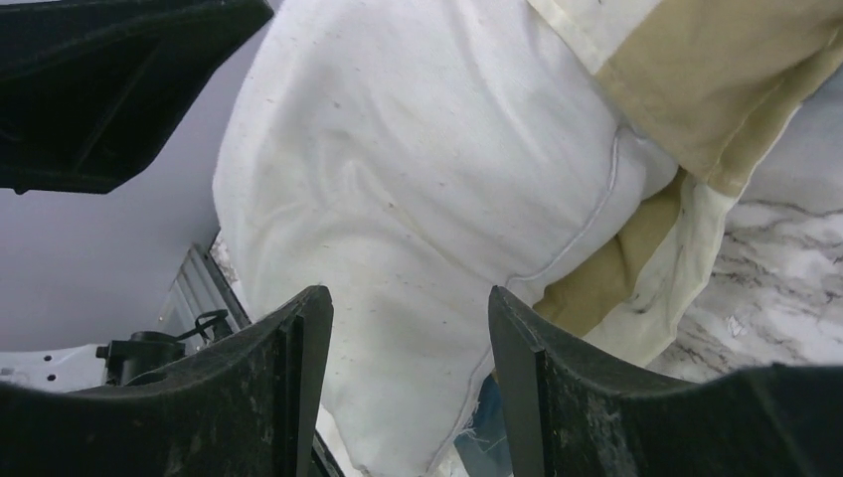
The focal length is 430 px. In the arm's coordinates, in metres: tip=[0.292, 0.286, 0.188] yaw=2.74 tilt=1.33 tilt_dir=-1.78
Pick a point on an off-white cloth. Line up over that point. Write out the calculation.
Off-white cloth: at (434, 169)
Going straight down, the gripper lands at: (587, 348)
Gap right in the picture ≈ 0.003 m
Gap up in the picture ≈ 0.056 m
Picture right, in the arm's axes = (cos(yaw), sin(yaw)) = (cos(2.74), sin(2.74)) = (-0.920, 0.391)
Picture up, in the arm's axes = (-sin(yaw), cos(yaw)) = (-0.391, -0.920)
Move = gap right * picture right + gap up * picture up = 0.003 * (-0.920, 0.391) + 0.056 * (-0.391, -0.920) = (-0.025, -0.050) m
Goal = tip + move = (0.292, 0.286) + (-0.025, -0.050) = (0.267, 0.236) m
Distance to move = sqrt((-0.025)^2 + (-0.050)^2) = 0.056 m
Lined up already (within 0.02 m)? 0.056 >= 0.02, so no
